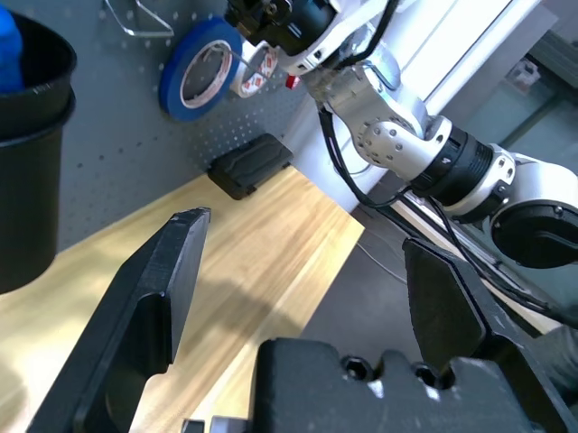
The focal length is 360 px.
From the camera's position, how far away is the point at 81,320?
38.9cm

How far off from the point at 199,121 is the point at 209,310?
9.52 inches

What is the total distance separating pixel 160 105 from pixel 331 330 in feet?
3.445

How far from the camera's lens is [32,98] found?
122 mm

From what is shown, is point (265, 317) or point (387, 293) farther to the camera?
point (387, 293)

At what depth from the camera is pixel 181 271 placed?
0.306ft

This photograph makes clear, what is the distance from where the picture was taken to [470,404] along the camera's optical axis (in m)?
0.057

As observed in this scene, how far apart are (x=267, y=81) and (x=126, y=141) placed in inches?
10.83

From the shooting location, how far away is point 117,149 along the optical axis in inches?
13.91

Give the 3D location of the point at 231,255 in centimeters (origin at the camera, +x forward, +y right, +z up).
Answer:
(52.6, -8.2, -5.5)

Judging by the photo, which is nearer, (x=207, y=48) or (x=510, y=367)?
(x=510, y=367)

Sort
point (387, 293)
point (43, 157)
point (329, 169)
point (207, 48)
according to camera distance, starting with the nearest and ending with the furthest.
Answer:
point (43, 157)
point (207, 48)
point (329, 169)
point (387, 293)

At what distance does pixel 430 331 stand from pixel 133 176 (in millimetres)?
391

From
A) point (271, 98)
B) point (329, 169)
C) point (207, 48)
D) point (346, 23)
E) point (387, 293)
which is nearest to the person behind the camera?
point (346, 23)

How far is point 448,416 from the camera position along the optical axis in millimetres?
54

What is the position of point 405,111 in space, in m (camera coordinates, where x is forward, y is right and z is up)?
(0.309, 0.103, 0.093)

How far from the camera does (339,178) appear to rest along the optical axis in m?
1.082

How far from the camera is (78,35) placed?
0.803 ft

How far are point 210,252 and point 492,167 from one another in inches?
14.46

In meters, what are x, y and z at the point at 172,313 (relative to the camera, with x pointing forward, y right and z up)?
(0.084, -0.027, -0.022)

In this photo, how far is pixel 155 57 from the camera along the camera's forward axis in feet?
1.046

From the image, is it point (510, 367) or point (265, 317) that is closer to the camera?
point (510, 367)

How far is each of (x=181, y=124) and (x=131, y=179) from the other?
8.8 centimetres
